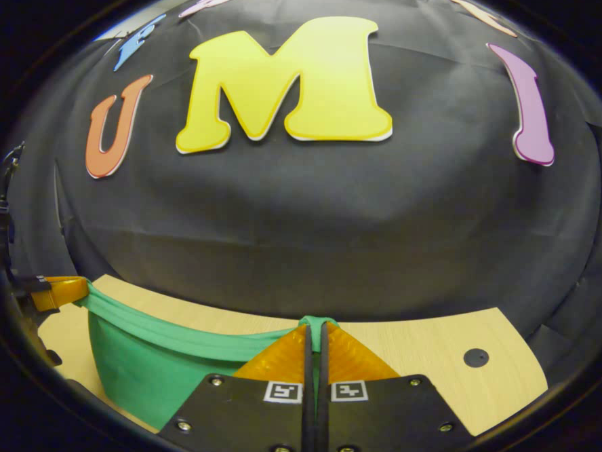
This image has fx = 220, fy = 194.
What's the extra depth of the surface at (280, 322) beyond the surface at (281, 117)?
A. 9.7 cm
B. 4.5 cm
C. 6.6 cm
D. 3.1 cm
A
Tell me the distance from the viewpoint to the surface at (414, 339).
A. 29.8 cm
B. 54.6 cm
A
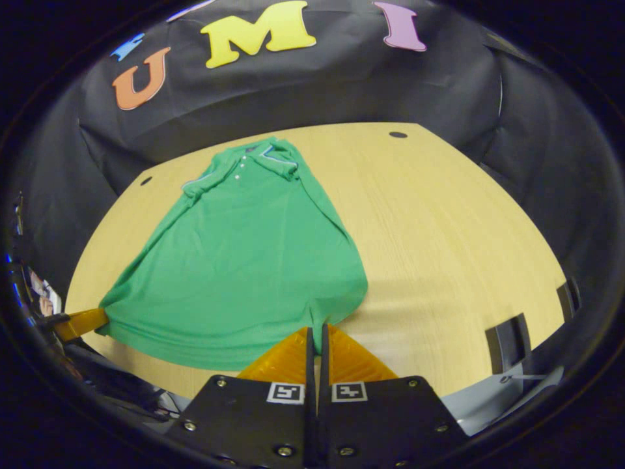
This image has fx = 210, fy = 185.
What's the extra depth of the surface at (490, 188) beyond the surface at (282, 310)?
A. 37.2 cm
B. 19.7 cm
C. 10.5 cm
C
Tell me the distance from the viewpoint to the surface at (458, 154).
A. 84.9 cm
B. 41.9 cm
B
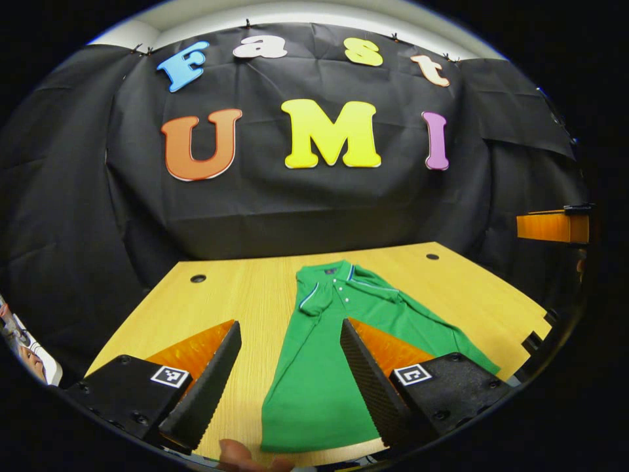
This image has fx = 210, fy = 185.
What's the extra depth of the surface at (344, 110) beyond the surface at (410, 328)?
A. 18.8 cm
B. 31.8 cm
B
Tell me the distance from the viewpoint to the surface at (432, 211).
A. 37.7 cm
B. 82.0 cm
B
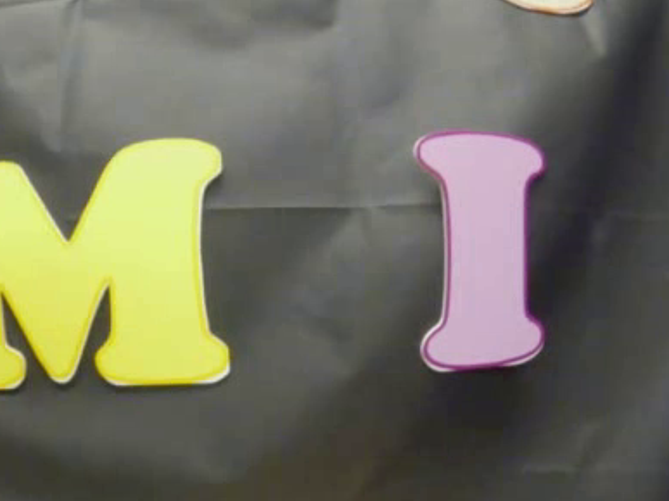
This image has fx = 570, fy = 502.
What's the extra depth of the surface at (318, 28) beyond the surface at (118, 375)?
A. 134.1 cm
B. 63.4 cm
C. 30.0 cm
D. 14.2 cm
D
Tell me the distance from the viewpoint to the surface at (106, 142).
A. 63.6 cm
B. 121.9 cm
A
